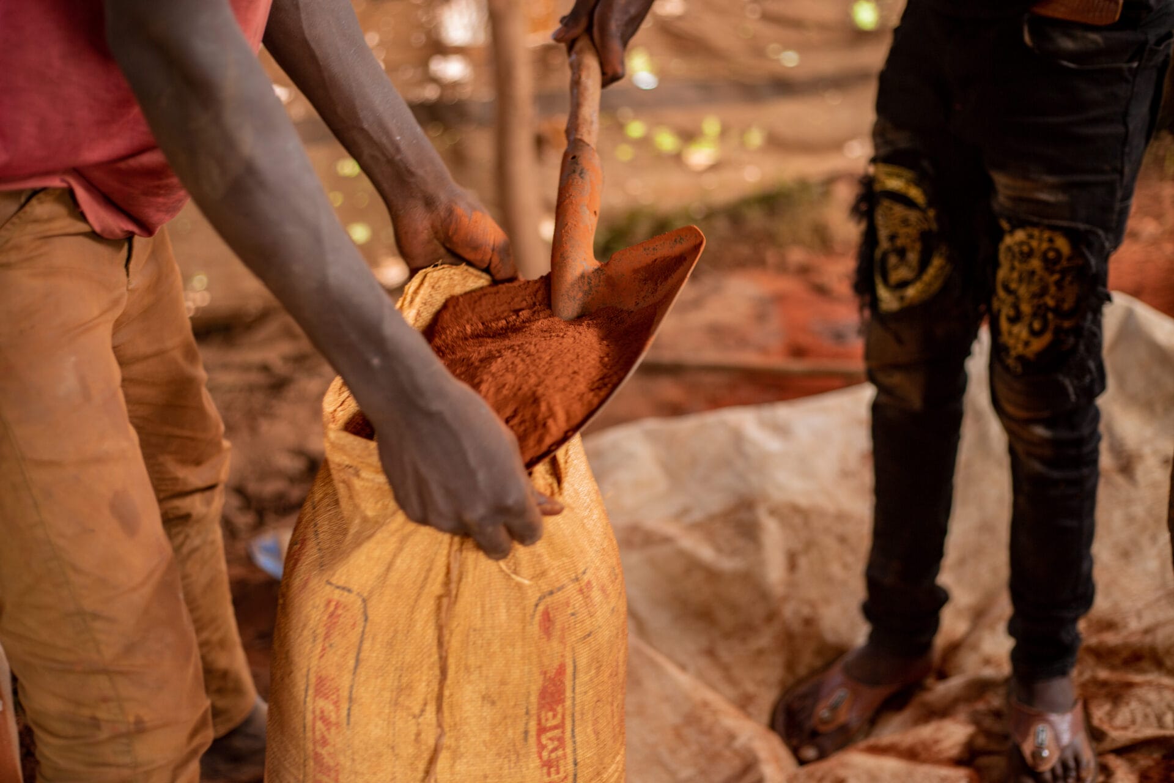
Query: How far do you reckon the spot at pixel column 1148, row 549 is from the brown sandal at column 836, row 709? No need to be exact.
Result: 2 ft
Query: Let me know the depth of the wooden shovel handle at column 579, row 190. No need to be exact.
Result: 5 ft
Query: If I'm looking through this camera, how far away is the metal shovel blade at column 641, row 291? No need to be exact.
Result: 5 ft
Query: Is the shovel at column 593, row 276 out past 9.9 ft from the camera?
Result: No
Query: How far from the camera would you say the brown sandal at column 836, row 709 is? No need to be exact.
Result: 7 ft
Query: What distance is the pile of red dirt at column 537, row 357 from the camera at? No need to be exact.
Result: 5 ft
